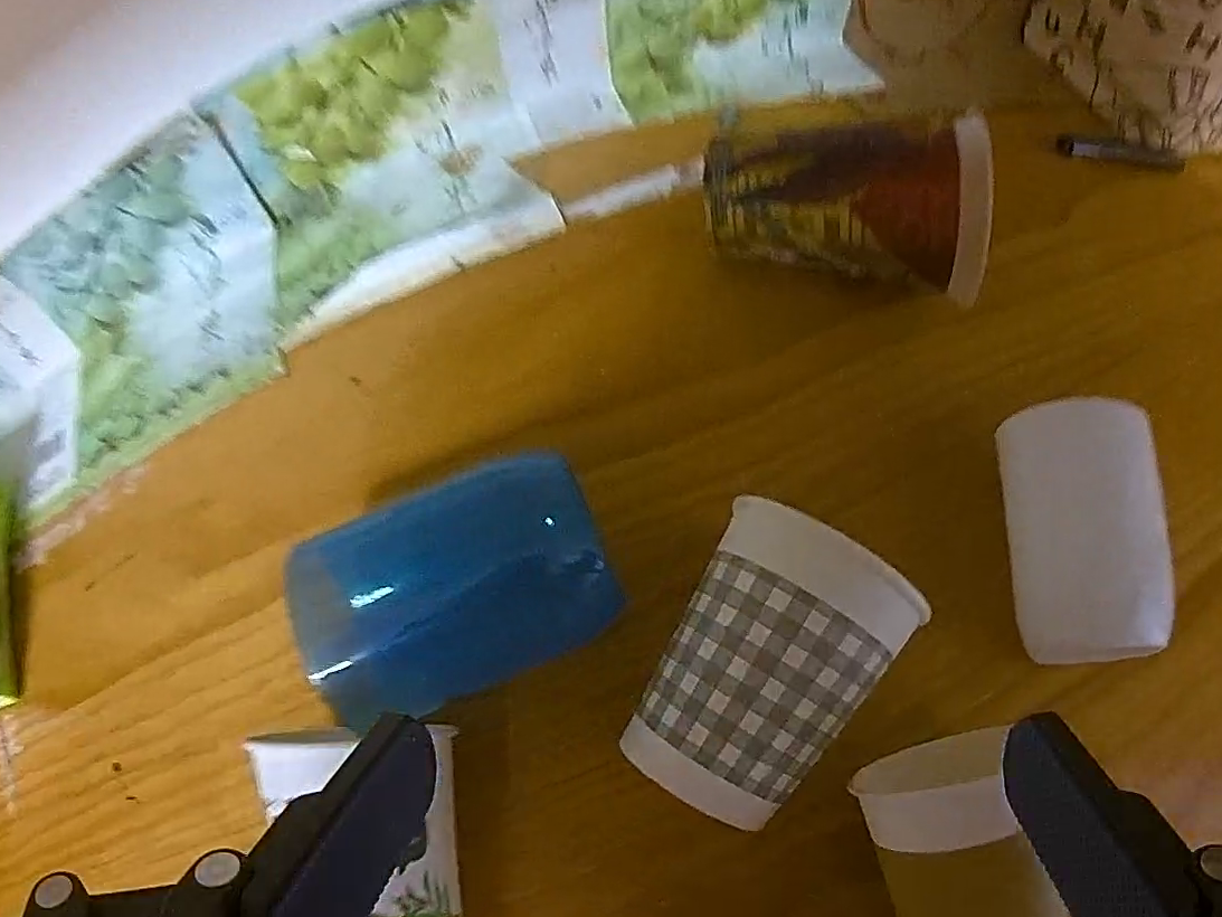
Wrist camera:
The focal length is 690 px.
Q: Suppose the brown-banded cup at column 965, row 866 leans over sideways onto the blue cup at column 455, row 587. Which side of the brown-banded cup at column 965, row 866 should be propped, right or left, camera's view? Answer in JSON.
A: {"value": "left"}
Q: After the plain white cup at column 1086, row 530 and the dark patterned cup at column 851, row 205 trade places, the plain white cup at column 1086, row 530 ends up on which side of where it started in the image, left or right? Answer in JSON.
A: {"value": "left"}
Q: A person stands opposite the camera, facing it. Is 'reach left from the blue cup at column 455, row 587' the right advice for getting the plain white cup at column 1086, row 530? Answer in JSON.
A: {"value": "yes"}
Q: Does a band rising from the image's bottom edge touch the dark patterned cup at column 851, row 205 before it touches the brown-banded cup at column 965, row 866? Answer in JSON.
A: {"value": "no"}
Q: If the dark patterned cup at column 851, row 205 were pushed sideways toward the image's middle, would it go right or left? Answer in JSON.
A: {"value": "left"}
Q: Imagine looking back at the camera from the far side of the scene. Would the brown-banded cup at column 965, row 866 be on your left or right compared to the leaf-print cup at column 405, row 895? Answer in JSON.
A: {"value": "left"}
